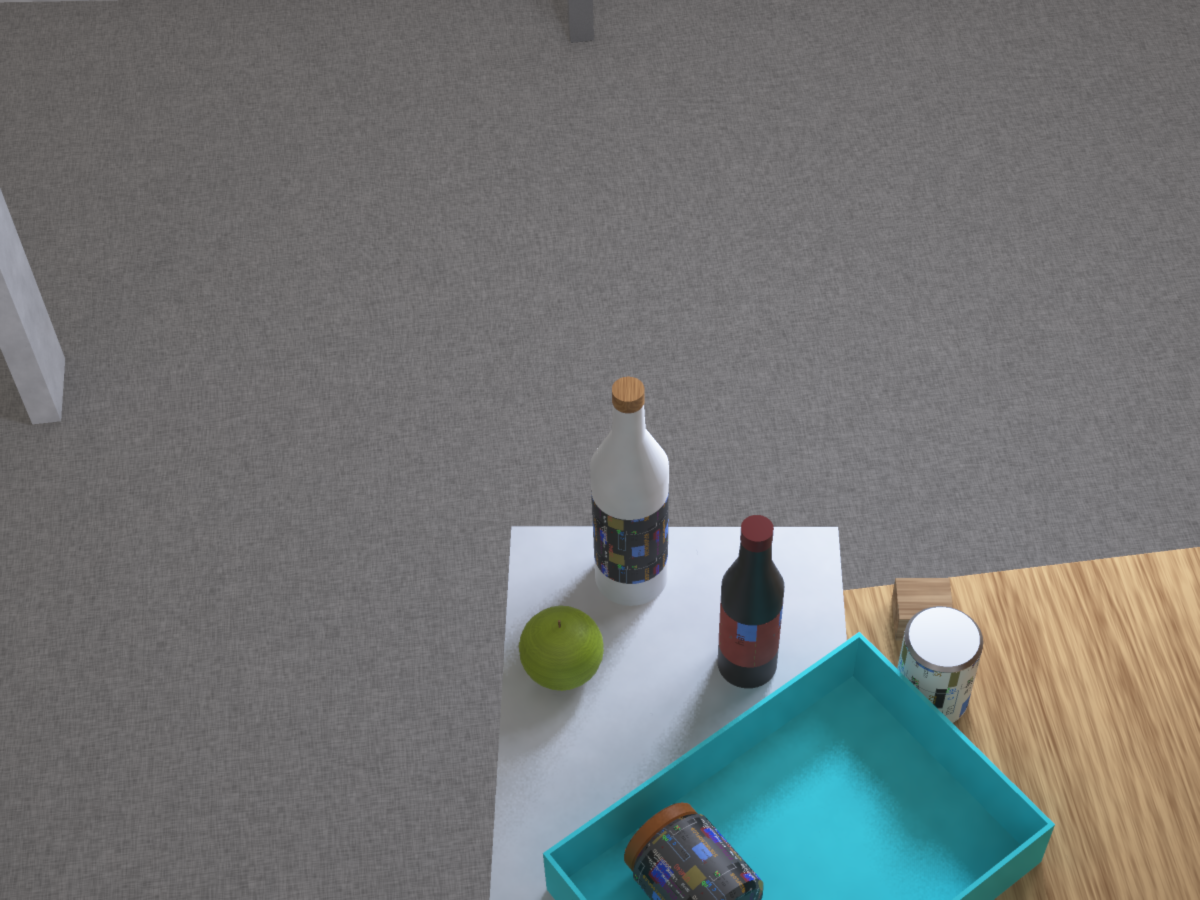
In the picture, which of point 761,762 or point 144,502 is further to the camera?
point 144,502

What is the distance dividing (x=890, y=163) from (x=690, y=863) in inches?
86.33

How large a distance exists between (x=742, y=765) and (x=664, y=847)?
0.17 meters

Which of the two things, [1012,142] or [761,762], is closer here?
[761,762]

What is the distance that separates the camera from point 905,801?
1.75 m

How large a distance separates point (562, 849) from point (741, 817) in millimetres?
188

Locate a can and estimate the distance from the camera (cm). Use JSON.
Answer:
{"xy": [942, 657], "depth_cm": 172.6}

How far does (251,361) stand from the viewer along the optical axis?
3281 mm

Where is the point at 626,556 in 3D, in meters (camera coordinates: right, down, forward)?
(0.026, 0.106, 1.832)

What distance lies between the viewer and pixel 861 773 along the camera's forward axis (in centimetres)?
177.2

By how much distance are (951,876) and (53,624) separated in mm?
1728

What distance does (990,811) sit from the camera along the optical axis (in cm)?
173.8

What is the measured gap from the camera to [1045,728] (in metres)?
1.80

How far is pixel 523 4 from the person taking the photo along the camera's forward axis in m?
3.88

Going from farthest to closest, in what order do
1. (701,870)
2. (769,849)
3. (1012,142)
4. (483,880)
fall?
(1012,142), (483,880), (769,849), (701,870)

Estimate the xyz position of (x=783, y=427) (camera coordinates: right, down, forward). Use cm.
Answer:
(31.4, -3.9, 315.9)

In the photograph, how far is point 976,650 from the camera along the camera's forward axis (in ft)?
5.67

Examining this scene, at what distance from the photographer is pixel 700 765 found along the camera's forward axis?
1.74 metres
